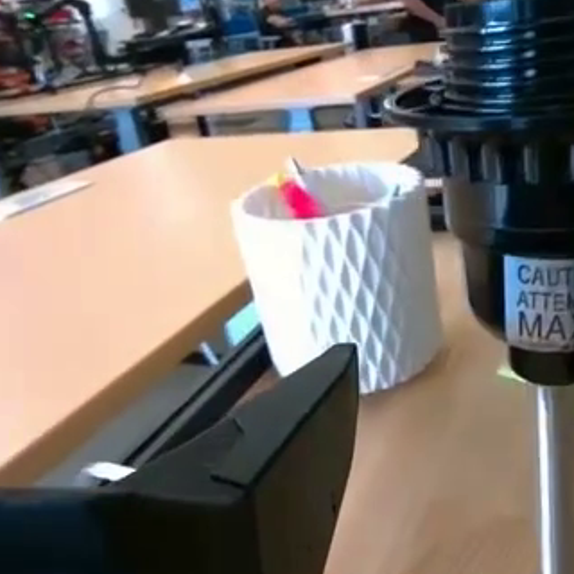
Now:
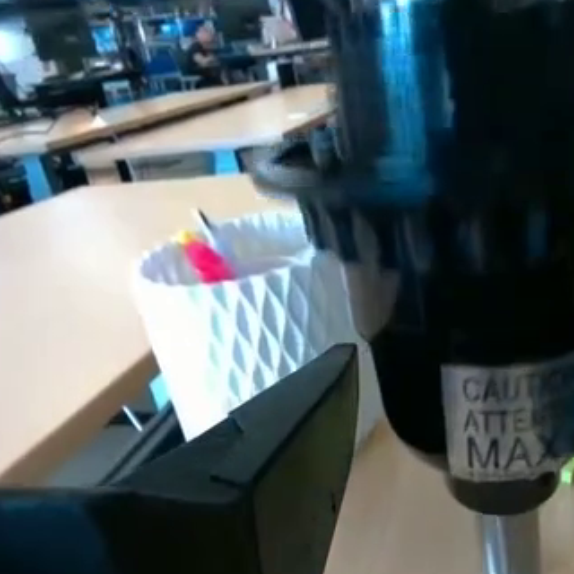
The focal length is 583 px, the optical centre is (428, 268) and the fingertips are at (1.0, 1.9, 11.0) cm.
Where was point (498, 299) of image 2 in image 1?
[543, 207]
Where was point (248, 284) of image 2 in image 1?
[335, 222]
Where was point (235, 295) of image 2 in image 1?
[324, 230]
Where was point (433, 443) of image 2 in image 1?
[496, 318]
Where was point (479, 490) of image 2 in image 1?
[527, 357]
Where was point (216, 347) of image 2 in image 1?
[305, 276]
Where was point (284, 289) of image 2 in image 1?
[365, 228]
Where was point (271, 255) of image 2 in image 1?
[353, 201]
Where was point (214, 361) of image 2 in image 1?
[302, 289]
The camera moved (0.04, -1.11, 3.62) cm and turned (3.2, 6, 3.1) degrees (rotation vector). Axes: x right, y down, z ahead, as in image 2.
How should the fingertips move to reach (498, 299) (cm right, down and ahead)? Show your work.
Match in image 1: (543, 207)
Lens distortion: small
Without the rotation = (543, 207) rotated by (-3.2, -6, -3.1) degrees = (478, 236)
Disparity in y = 236 - 299 = -63 px
Pixels from centre = 236 - 268 = -32 px
Depth = (focal length × move down - pixels from centre × move ahead) / disparity = (583 × (-1.11) - (-32) × 3.62) / (-63) = (-647.13 - (-115.84)) / (-63) = -531.29 / (-63) = 8.4 cm
Right of the camera = (x - centre x) × depth / focal length = (498 - 428) × 8.4 / 583 = 1.0 cm
Down from the camera = (y - centre y) × depth / focal length = (299 - 268) × 8.4 / 583 = 0.4 cm
Offset = (right, down, depth) - fingertips = (1.0, 0.4, 8.4) - (1.0, 1.9, 11.0) = (0.0, -1.5, -2.6) cm
Would the fingertips close on that exact spot? no
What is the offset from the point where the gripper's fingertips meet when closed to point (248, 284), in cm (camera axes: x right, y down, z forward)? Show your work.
Match in image 1: (335, 222)
Lens distortion: small
Without the rotation = (335, 222) rotated by (-3.2, -6, -3.1) degrees = (270, 261)
Disparity in y = 261 - 284 = -23 px
Pixels from centre = 261 - 268 = -7 px
Depth = (focal length × move down - pixels from centre × move ahead) / disparity = (583 × (-1.11) - (-7) × 3.62) / (-23) = (-647.13 - (-25.34)) / (-23) = -621.79 / (-23) = 27.0 cm
Right of the camera = (x - centre x) × depth / focal length = (248 - 428) × 27.0 / 583 = -8.3 cm
Down from the camera = (y - centre y) × depth / focal length = (284 - 268) × 27.0 / 583 = 0.7 cm
Offset = (right, down, depth) - fingertips = (-8.3, 0.7, 27.0) - (1.0, 1.9, 11.0) = (-9.3, -1.2, 16.0) cm
Would the fingertips close on that exact spot? no
